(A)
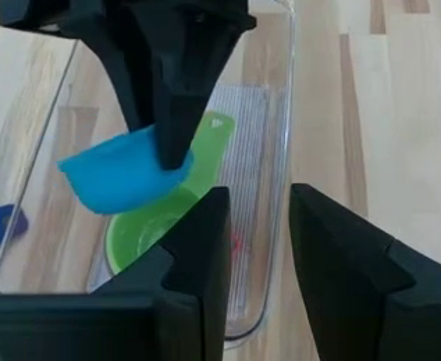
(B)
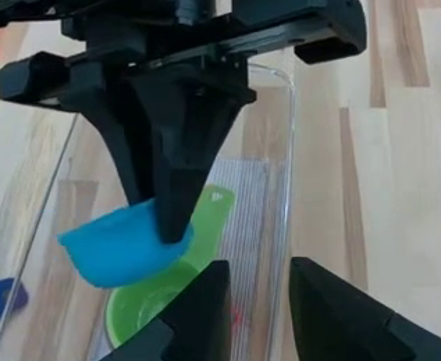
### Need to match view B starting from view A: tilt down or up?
up

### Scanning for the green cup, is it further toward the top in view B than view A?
no

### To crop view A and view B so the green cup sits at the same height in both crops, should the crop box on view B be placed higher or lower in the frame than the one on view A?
lower

